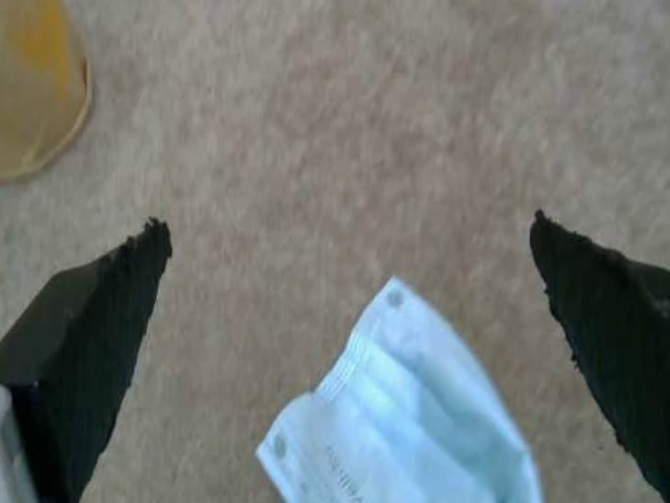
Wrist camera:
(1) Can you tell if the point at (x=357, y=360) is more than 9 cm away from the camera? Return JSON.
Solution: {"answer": true}
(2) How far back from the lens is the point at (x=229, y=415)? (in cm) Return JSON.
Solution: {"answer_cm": 19.2}
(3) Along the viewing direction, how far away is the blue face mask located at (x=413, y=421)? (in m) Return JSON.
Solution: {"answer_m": 0.187}
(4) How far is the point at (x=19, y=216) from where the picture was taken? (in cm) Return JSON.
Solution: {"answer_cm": 21.4}
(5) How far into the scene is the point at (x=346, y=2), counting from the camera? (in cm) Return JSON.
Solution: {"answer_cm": 29.9}
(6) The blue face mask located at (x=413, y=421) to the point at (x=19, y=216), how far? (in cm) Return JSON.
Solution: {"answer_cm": 20.1}
